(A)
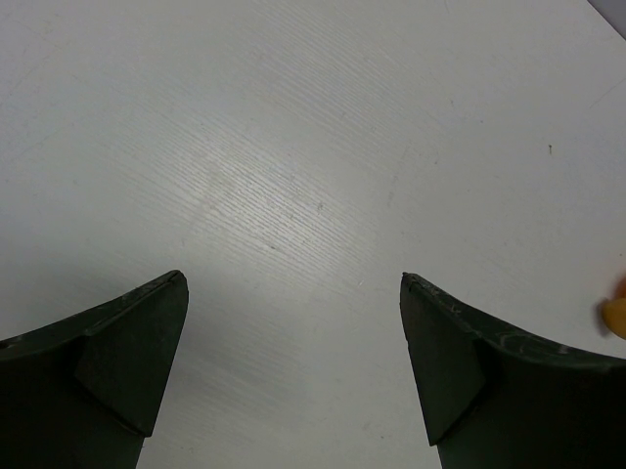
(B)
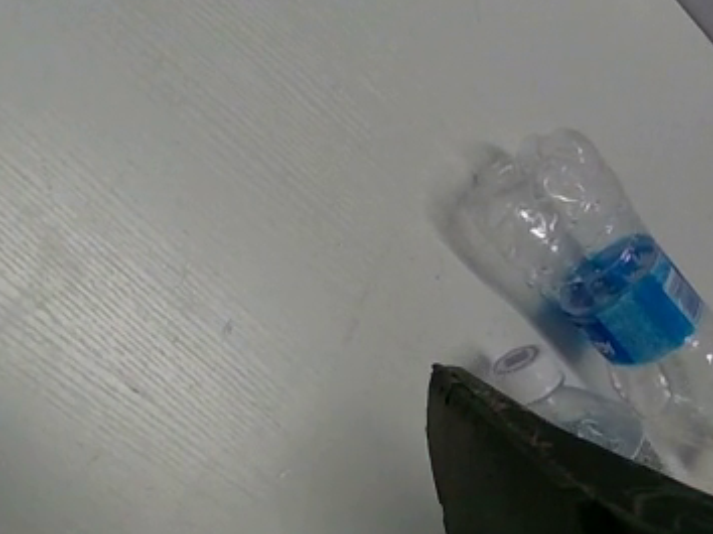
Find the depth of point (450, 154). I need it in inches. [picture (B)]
In camera coordinates, point (450, 154) has a depth of 17.1 inches.

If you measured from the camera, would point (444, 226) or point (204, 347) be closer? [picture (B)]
Looking at point (444, 226) and point (204, 347), the camera sits closer to point (204, 347).

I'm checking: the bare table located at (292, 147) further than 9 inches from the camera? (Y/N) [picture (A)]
Y.

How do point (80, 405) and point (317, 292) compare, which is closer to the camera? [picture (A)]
Of point (80, 405) and point (317, 292), nearest the camera position is point (80, 405).

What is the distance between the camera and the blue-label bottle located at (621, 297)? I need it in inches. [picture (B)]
From the lens, the blue-label bottle located at (621, 297) is about 16.2 inches away.

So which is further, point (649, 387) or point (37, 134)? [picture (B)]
In terms of distance to the camera, between point (649, 387) and point (37, 134) the larger belongs to point (649, 387).

